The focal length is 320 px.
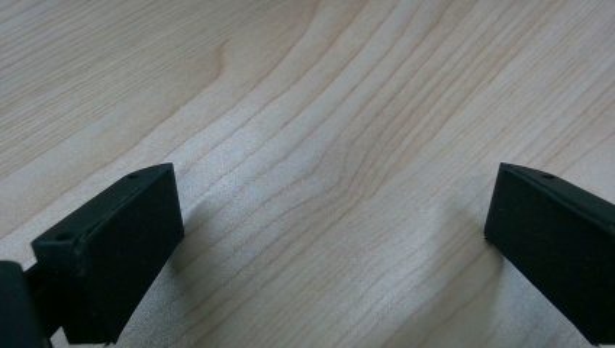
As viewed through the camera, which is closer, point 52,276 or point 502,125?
point 52,276

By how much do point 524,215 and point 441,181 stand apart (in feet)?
0.12

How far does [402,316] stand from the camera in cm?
9.0

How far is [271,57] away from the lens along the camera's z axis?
12.9 centimetres

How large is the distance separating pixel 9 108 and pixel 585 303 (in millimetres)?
183

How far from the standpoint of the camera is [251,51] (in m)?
0.13

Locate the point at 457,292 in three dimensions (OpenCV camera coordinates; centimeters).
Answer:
(4.4, 3.5, 9.3)

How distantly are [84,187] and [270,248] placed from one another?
0.220ft

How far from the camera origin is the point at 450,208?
10.3 centimetres

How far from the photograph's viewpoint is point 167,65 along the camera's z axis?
127 mm

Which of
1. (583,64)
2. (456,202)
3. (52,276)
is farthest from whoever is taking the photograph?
(583,64)

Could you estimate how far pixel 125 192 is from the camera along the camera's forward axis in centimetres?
6.9

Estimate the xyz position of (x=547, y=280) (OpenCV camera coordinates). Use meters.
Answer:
(0.052, 0.023, 0.068)

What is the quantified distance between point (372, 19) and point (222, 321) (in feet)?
0.43

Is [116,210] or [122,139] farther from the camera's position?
[122,139]

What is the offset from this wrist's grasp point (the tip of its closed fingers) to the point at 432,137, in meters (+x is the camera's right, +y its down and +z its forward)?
(0.036, -0.015, 0.002)

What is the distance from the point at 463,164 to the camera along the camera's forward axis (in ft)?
0.36

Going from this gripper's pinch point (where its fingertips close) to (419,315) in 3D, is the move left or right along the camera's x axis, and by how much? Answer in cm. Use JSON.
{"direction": "right", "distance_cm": 2.3}

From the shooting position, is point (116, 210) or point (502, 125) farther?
point (502, 125)

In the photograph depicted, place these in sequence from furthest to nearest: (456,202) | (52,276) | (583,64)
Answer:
(583,64) > (456,202) > (52,276)

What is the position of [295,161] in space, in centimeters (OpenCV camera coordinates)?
(-0.4, -0.4, 11.0)

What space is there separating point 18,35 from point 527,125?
209 mm

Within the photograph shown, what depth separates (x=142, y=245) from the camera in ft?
0.23

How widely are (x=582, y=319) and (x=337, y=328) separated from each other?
55 millimetres

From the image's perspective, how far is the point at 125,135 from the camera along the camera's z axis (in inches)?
4.49

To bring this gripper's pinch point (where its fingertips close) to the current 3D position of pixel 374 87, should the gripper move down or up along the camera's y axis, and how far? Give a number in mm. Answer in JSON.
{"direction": "up", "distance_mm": 36}

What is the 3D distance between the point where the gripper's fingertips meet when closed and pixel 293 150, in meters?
0.02
